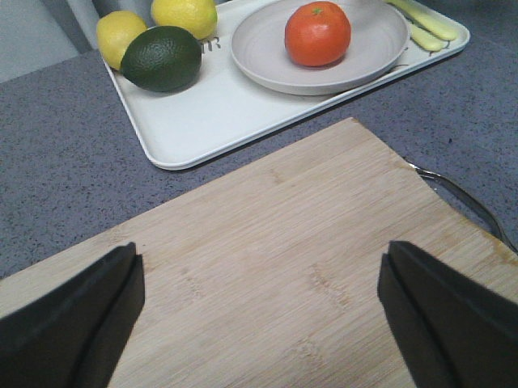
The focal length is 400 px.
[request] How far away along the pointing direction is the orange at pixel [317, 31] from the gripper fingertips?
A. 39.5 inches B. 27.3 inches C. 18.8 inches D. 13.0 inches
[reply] D
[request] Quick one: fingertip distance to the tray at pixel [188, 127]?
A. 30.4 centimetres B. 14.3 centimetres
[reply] A
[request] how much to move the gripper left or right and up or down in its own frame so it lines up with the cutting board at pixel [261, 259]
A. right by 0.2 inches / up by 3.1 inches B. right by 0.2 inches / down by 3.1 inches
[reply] B
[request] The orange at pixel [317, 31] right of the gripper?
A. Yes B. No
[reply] A
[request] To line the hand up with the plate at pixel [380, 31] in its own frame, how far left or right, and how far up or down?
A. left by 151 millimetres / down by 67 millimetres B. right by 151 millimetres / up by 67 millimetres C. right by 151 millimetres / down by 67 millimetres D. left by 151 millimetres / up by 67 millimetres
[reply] B
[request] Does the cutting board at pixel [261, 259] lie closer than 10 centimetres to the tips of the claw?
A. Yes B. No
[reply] B
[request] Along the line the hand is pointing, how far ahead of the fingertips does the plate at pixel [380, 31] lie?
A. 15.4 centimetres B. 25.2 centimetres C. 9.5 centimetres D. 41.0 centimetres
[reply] D
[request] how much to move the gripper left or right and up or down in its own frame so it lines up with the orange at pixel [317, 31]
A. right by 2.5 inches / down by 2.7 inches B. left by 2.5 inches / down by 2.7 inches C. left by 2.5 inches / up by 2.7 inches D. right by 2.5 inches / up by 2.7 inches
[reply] D
